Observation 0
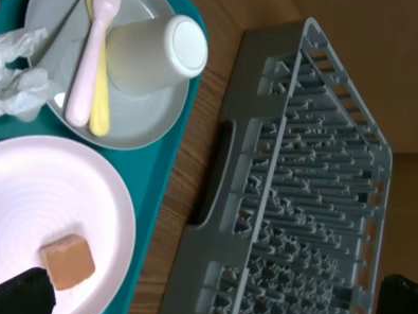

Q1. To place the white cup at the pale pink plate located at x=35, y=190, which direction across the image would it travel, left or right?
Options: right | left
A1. left

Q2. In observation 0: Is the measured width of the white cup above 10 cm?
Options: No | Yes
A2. No

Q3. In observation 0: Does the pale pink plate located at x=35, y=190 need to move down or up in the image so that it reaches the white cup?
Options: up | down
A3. up

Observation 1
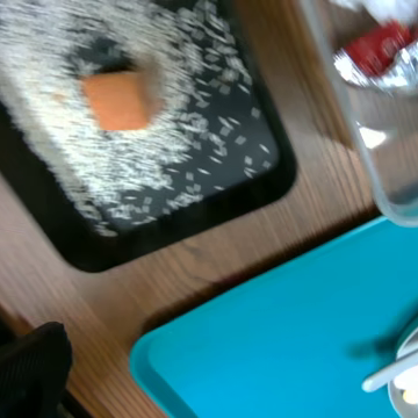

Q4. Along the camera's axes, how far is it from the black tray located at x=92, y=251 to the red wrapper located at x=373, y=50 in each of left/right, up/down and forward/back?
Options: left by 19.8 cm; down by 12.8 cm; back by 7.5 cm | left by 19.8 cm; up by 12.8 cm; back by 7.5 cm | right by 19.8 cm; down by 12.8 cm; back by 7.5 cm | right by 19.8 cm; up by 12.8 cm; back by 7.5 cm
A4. right by 19.8 cm; up by 12.8 cm; back by 7.5 cm

